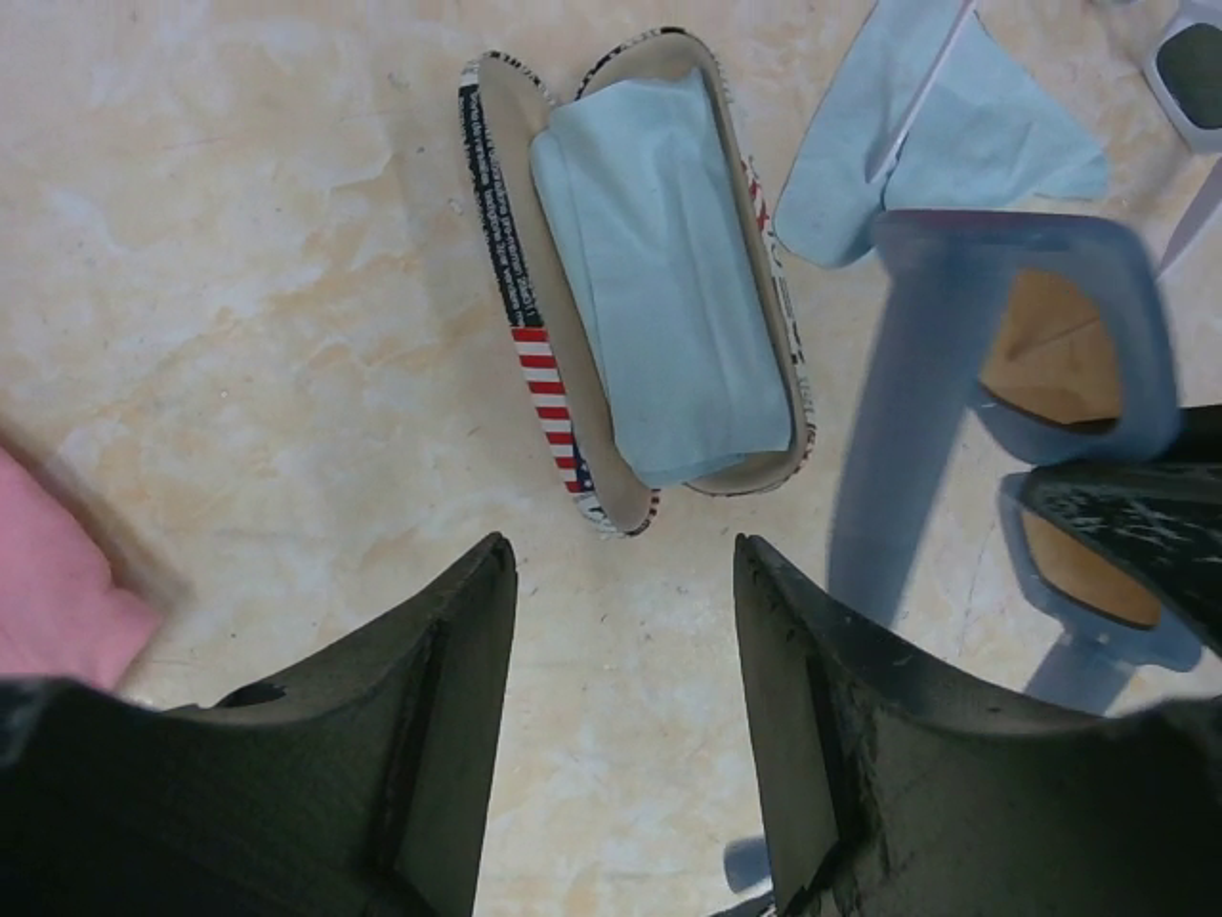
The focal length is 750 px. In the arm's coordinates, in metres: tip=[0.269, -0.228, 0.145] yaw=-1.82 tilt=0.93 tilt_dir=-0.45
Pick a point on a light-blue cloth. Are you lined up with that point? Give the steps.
Light-blue cloth: pixel (631, 170)
Where the gripper would land, going straight down: (537, 524)
Error right in the picture ≈ 0.028 m
Error up in the picture ≈ 0.122 m
Picture right, in the arm's axes = (cos(yaw), sin(yaw)) = (cos(-1.82), sin(-1.82)) = (-0.247, -0.969)
Picture up, in the arm's axes = (-sin(yaw), cos(yaw)) = (0.969, -0.247)
Move = error right × picture right + error up × picture up = 0.028 × (-0.247, -0.969) + 0.122 × (0.969, -0.247) = (0.111, -0.057) m
New position = tip + move = (0.269, -0.228) + (0.111, -0.057) = (0.380, -0.285) m
Distance to move = √(0.111² + (-0.057)²) = 0.125 m
Lined up (within 0.02 m)? 0.125 ≥ 0.02, so no
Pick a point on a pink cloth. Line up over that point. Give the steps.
Pink cloth: pixel (69, 621)
Where the gripper would land, going straight down: (537, 524)
Error right in the picture ≈ -0.141 m
Error up in the picture ≈ -0.025 m
Picture right, in the arm's axes = (cos(yaw), sin(yaw)) = (cos(-1.82), sin(-1.82)) = (-0.247, -0.969)
Picture up, in the arm's axes = (-sin(yaw), cos(yaw)) = (0.969, -0.247)
Move = error right × picture right + error up × picture up = -0.141 × (-0.247, -0.969) + (-0.025) × (0.969, -0.247) = (0.011, 0.143) m
New position = tip + move = (0.269, -0.228) + (0.011, 0.143) = (0.280, -0.085) m
Distance to move = √(0.011² + 0.143²) = 0.143 m
Lined up already (within 0.02 m)? 0.143 ≥ 0.02, so no
